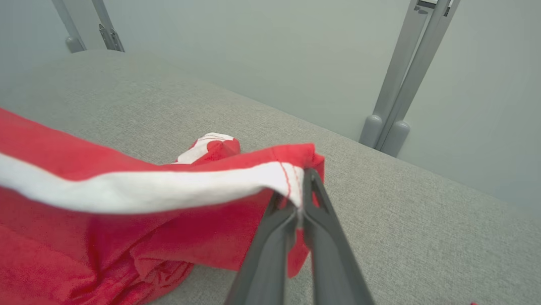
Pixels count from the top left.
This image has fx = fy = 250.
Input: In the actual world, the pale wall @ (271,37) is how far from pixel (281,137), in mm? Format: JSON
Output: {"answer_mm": 366}
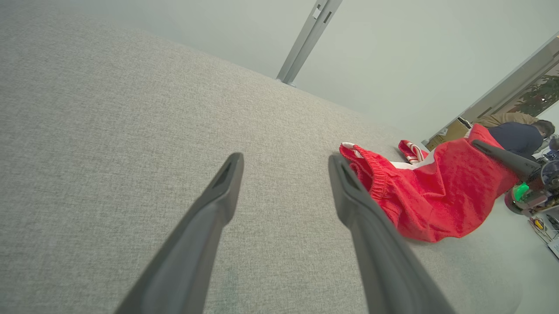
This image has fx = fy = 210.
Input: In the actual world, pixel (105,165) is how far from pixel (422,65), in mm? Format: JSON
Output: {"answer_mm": 982}
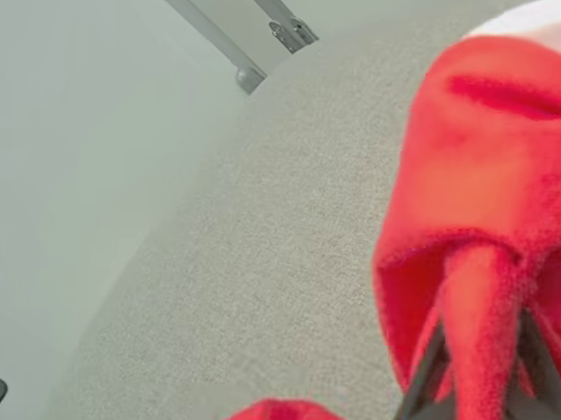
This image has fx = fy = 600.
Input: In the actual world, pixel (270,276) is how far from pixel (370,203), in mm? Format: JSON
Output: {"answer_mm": 80}
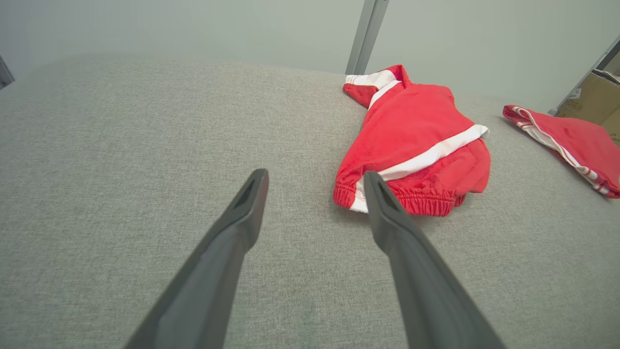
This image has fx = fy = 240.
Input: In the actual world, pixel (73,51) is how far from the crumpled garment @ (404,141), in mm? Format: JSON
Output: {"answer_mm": 696}
